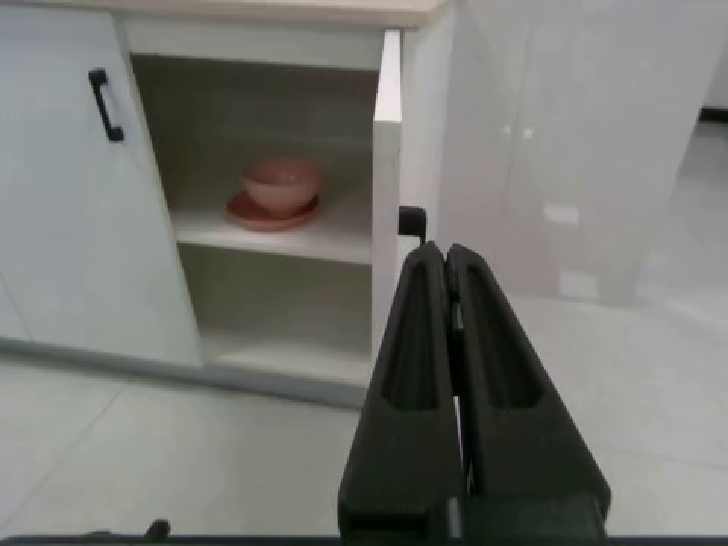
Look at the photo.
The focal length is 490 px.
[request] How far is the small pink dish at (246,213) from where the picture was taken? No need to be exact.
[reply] 899 millimetres
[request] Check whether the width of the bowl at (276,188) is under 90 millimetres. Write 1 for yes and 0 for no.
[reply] 0
